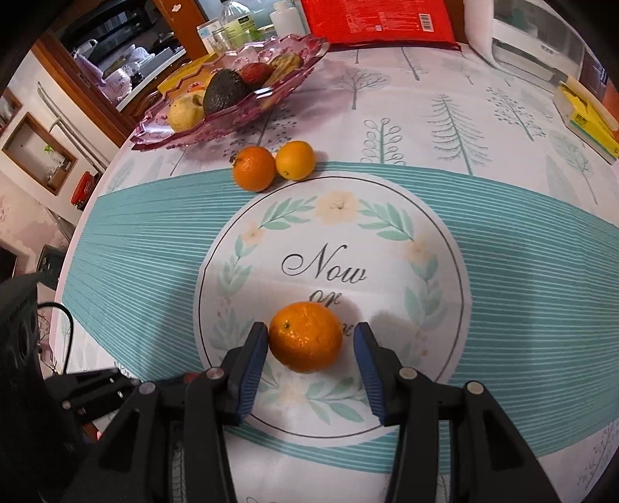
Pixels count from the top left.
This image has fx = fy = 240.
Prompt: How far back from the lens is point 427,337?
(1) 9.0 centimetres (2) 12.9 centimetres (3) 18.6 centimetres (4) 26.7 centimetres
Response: (2)

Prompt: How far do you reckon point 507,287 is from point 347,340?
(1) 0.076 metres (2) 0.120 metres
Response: (2)

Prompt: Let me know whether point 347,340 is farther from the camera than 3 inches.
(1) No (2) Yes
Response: (2)

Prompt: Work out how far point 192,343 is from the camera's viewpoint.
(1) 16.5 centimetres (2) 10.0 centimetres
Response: (1)

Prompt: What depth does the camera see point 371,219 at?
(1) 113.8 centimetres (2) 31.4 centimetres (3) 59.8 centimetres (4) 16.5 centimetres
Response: (4)

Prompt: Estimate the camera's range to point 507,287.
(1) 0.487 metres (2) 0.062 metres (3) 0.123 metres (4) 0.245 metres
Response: (3)

